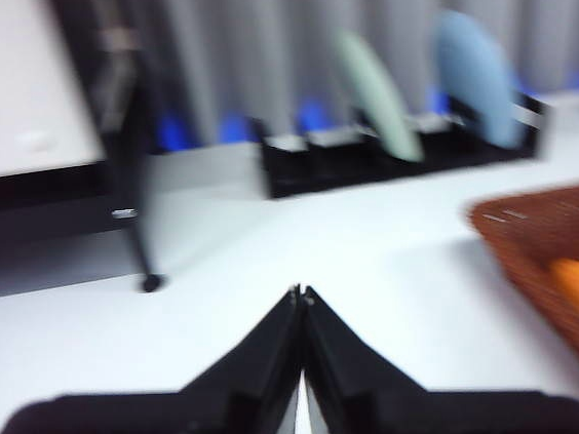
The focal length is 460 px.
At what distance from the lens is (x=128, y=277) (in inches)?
19.70

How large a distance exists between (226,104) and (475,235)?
46.0 centimetres

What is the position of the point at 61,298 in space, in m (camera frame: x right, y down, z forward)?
(-0.230, 0.082, 0.480)

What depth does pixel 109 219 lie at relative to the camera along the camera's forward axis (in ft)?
1.40

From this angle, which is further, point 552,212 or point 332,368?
point 552,212

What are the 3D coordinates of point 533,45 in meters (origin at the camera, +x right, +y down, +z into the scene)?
(0.437, -0.307, 0.823)

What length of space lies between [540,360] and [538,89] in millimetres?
667

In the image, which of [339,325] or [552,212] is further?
[552,212]

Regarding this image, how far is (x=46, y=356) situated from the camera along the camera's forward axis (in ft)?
1.36

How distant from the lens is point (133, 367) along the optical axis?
395mm

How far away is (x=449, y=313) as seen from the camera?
1.373ft

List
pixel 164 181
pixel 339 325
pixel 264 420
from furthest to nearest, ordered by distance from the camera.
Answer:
pixel 164 181 → pixel 339 325 → pixel 264 420

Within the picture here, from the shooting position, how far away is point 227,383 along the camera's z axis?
0.265 feet

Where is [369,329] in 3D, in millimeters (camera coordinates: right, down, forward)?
(70, 99, 410)

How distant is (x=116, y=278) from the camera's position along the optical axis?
0.50 metres

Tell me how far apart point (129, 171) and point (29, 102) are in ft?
0.35

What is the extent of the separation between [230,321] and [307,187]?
0.25 m

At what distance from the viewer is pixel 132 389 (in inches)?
14.83

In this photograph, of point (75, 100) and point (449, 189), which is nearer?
point (75, 100)

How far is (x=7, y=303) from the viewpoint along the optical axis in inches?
18.90

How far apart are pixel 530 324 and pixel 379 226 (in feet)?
0.65

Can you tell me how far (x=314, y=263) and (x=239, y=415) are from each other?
17.38 inches

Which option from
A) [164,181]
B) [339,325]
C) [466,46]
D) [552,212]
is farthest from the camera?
[164,181]
